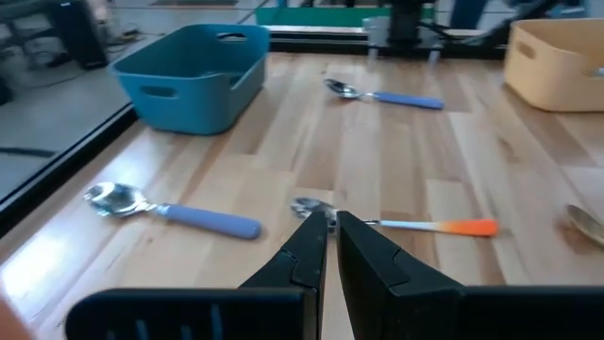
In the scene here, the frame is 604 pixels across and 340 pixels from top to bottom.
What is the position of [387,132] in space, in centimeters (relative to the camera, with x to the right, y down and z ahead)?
(10.2, -4.9, 37.2)

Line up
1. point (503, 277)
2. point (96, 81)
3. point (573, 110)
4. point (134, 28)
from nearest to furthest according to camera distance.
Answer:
point (503, 277) → point (573, 110) → point (96, 81) → point (134, 28)

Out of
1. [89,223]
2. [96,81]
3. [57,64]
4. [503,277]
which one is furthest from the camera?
[57,64]

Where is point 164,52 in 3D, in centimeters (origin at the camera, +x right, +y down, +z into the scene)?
(-20.0, -17.3, 43.6)

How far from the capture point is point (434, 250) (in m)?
0.24

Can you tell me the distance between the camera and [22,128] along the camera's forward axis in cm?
212.3

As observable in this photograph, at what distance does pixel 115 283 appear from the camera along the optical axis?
22.6 cm

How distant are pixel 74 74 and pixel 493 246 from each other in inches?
141.34

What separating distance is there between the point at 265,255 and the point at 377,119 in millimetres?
240

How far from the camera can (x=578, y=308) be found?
0.116ft

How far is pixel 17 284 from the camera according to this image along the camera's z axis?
0.746ft

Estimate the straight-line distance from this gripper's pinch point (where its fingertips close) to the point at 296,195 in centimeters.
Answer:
18.4

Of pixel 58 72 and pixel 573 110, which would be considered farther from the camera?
pixel 58 72

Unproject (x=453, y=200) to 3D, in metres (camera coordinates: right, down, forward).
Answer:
(0.138, 0.026, 0.282)

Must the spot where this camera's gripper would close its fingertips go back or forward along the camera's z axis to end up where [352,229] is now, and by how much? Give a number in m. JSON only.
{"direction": "back", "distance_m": 0.022}

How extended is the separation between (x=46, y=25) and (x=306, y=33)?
3.73 m

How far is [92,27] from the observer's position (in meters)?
2.79

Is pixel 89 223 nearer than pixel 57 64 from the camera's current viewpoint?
Yes

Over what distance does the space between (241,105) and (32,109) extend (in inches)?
111.14

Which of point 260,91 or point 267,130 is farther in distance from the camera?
point 260,91

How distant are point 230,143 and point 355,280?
12.17 inches

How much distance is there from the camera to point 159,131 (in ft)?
1.28

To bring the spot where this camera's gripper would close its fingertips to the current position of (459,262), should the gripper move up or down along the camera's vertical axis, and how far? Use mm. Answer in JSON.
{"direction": "down", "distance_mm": 49}

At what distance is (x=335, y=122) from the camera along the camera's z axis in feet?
1.29

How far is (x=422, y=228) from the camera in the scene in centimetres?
25.7

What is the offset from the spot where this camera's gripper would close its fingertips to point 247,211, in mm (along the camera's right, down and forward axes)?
(-62, 16, 171)

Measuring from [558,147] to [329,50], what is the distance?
403mm
